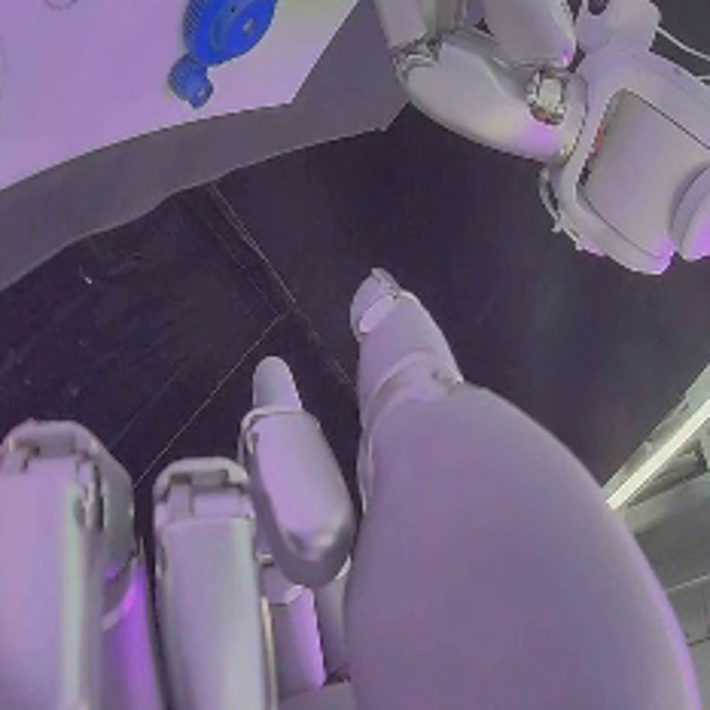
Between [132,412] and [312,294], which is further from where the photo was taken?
[312,294]

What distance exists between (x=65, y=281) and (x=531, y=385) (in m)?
1.13

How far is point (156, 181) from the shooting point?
1.018ft

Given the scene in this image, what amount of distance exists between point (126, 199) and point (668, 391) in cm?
146.6

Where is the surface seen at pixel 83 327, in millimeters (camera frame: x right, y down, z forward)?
(-484, -54, 656)

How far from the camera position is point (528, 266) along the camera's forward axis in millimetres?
1006

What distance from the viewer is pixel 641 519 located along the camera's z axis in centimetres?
234.5

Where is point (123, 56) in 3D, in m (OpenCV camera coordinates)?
(-0.120, -0.126, 0.179)

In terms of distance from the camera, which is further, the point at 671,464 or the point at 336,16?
the point at 671,464

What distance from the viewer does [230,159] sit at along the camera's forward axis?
0.39m

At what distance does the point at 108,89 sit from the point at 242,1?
0.261 ft

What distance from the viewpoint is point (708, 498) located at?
2032 millimetres

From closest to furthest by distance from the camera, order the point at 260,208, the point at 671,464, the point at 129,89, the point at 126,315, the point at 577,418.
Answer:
the point at 129,89, the point at 126,315, the point at 260,208, the point at 577,418, the point at 671,464

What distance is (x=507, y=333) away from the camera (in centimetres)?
105.4

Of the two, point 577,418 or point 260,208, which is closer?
point 260,208

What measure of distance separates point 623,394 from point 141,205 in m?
1.30

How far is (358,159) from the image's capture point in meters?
0.92

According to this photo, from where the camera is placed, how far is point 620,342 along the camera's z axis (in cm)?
106.8

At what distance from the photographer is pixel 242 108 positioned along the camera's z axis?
1.096ft

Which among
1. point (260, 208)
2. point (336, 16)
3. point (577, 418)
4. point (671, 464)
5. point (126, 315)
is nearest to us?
point (336, 16)

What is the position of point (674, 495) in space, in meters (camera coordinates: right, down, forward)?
(2.192, 0.704, 2.208)

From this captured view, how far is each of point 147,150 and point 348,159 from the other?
703 mm
